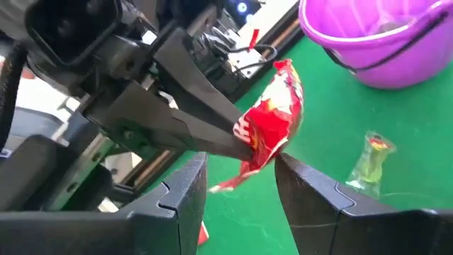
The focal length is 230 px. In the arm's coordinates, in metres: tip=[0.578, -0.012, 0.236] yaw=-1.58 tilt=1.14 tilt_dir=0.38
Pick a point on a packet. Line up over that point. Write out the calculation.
Packet: pixel (272, 127)
Going straight down, the gripper lands at: (369, 239)
Error right in the picture: about 0.018 m (measured parallel to the ground, though from here the point appears left of the landing spot)
Error up in the picture: about 0.010 m
Picture right, in the arm's axes = (cos(yaw), sin(yaw)) = (cos(-1.58), sin(-1.58)) = (-0.009, -1.000)
Picture up, in the arm's axes = (-sin(yaw), cos(yaw)) = (1.000, -0.009)
Move = error right * picture right + error up * picture up = 0.018 * (-0.009, -1.000) + 0.010 * (1.000, -0.009) = (0.010, -0.018) m
Goal = tip + move = (0.578, -0.012) + (0.010, -0.018) = (0.588, -0.030) m
Length of the move = sqrt(0.010^2 + (-0.018)^2) = 0.021 m
Lined up before moving (within 0.02 m)? 0.021 >= 0.02, so no
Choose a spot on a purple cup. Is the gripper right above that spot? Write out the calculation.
Purple cup: pixel (396, 60)
Going straight down, the gripper lands at: (369, 239)
Error right in the picture: about 0.092 m
Error up in the picture: about 0.130 m
Picture right, in the arm's axes = (cos(yaw), sin(yaw)) = (cos(-1.58), sin(-1.58)) = (-0.009, -1.000)
Picture up, in the arm's axes = (-sin(yaw), cos(yaw)) = (1.000, -0.009)
Move = error right * picture right + error up * picture up = 0.092 * (-0.009, -1.000) + 0.130 * (1.000, -0.009) = (0.129, -0.093) m
Goal = tip + move = (0.578, -0.012) + (0.129, -0.093) = (0.707, -0.105) m
Length of the move = sqrt(0.129^2 + (-0.093)^2) = 0.159 m
Lined up (within 0.02 m)? 0.159 >= 0.02, so no
